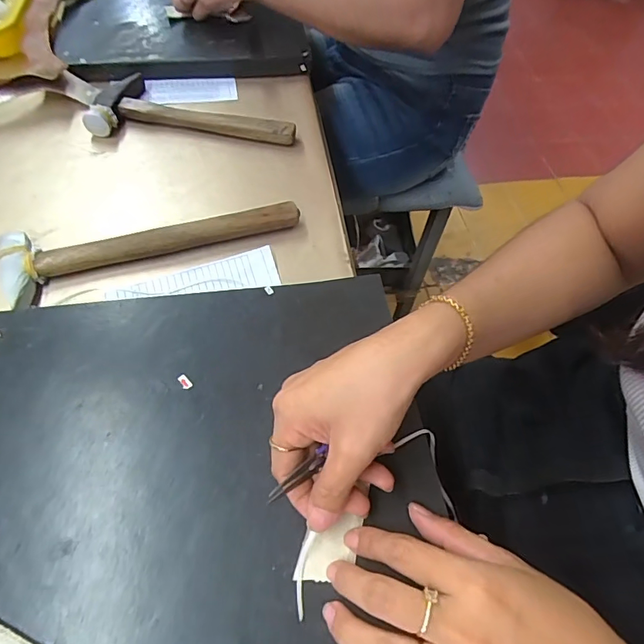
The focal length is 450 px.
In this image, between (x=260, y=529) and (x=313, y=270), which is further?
(x=313, y=270)

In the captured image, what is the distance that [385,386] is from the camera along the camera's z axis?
24.3cm

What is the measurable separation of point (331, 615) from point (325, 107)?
651 millimetres

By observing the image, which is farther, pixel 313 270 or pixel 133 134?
pixel 133 134

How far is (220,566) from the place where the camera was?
0.266 metres

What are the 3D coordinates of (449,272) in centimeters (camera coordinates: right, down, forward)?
(37.3, -14.4, 133.0)

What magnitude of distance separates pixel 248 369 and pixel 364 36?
402 mm

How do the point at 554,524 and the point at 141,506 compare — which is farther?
the point at 554,524

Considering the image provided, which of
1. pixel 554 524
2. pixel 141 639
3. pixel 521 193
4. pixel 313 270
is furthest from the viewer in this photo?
pixel 521 193

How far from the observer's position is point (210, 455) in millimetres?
299

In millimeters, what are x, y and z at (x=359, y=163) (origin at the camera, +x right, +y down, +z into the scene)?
(57, -238, 683)

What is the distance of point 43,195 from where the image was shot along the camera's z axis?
437 millimetres

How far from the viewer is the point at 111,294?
14.86 inches

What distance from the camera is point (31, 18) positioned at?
529 mm

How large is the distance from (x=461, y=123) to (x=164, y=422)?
24.69 inches

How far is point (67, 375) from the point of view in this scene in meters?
0.323

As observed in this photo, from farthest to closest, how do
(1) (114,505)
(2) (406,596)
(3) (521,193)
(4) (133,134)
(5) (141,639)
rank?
(3) (521,193), (4) (133,134), (1) (114,505), (5) (141,639), (2) (406,596)

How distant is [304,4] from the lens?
0.497 metres

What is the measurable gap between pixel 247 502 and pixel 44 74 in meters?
0.479

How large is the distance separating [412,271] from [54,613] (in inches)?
34.14

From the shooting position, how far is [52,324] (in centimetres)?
33.9

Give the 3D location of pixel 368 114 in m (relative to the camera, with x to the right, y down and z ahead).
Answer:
(0.068, -0.302, 0.660)

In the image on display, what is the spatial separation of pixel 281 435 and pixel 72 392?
0.163 m
